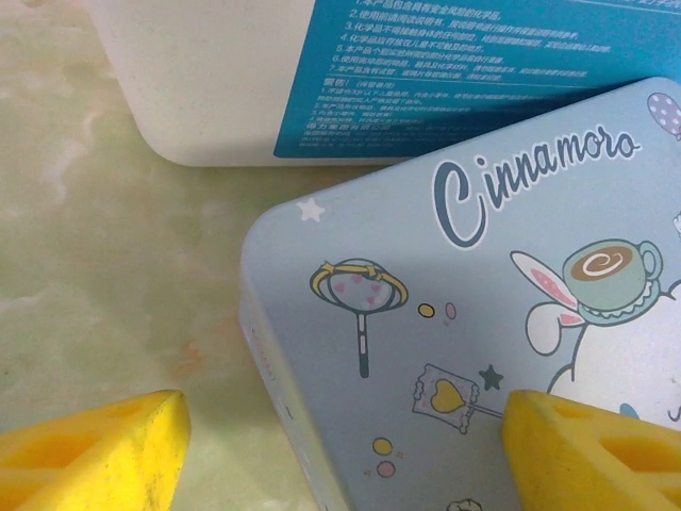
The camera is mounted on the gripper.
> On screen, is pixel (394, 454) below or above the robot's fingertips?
In the camera image, pixel (394, 454) is below the robot's fingertips.
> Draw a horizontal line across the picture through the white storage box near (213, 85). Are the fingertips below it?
Yes.
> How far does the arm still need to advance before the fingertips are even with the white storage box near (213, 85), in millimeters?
Something like 45mm.
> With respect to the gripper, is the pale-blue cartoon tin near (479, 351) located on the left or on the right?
right
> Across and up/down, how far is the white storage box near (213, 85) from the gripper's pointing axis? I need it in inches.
Move 1.4in to the left and 2.3in up.
